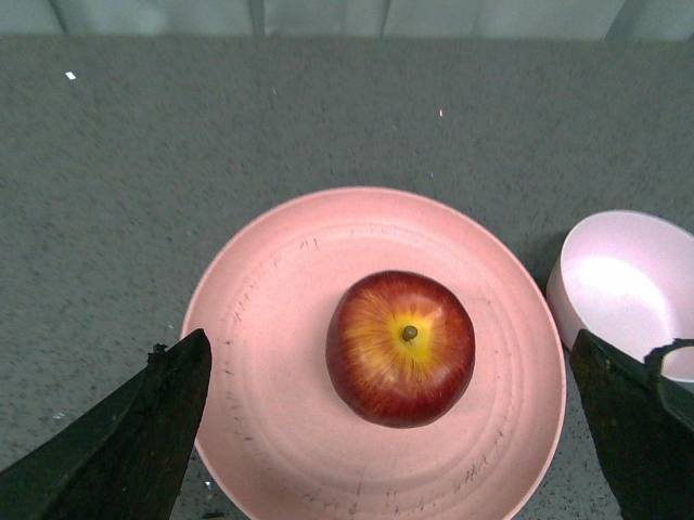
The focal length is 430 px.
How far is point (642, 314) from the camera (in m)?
0.306
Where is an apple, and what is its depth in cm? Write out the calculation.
Position in the image: (401, 333)
Edge pixels: (400, 271), (400, 427)
Span in pixels = 427 - 271 = 156 px
True span ≈ 7.5 cm
Depth = focal length * true span / span in pixels = 430 * 7.5 / 156 = 20.7 cm
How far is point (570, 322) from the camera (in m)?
0.269
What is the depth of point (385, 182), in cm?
35.3
